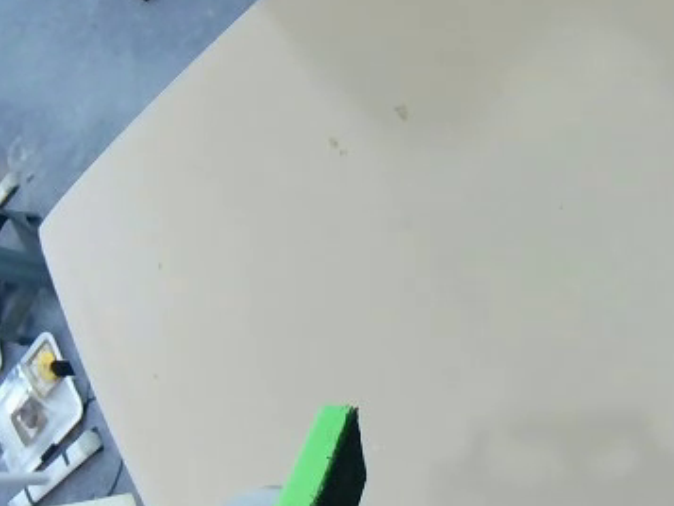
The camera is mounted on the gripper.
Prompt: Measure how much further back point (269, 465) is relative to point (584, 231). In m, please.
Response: about 0.084 metres

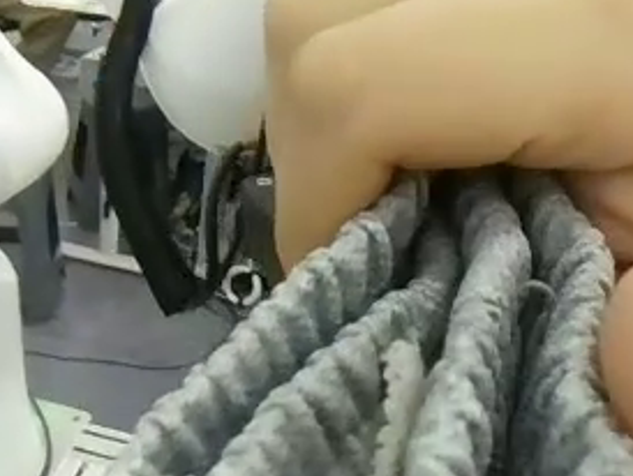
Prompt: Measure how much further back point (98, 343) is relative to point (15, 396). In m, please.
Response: about 1.628 metres

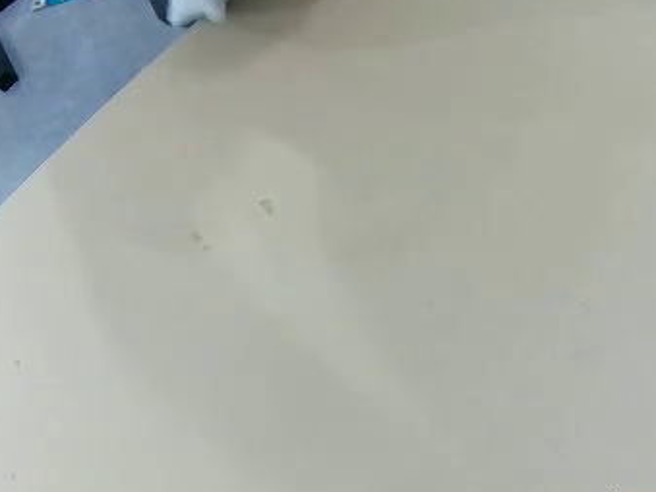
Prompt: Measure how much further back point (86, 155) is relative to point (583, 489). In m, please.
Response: about 0.192 metres

